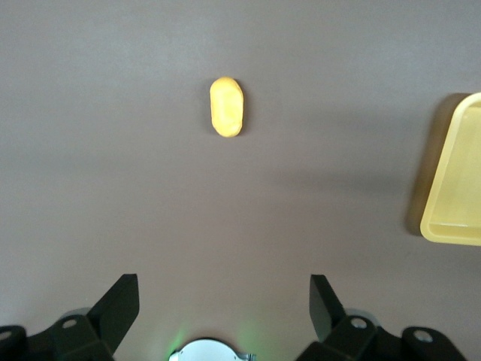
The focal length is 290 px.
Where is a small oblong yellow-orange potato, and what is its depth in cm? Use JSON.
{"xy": [226, 92], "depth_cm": 44.3}
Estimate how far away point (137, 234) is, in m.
0.598
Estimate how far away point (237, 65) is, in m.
0.478
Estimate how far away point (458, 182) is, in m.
0.510
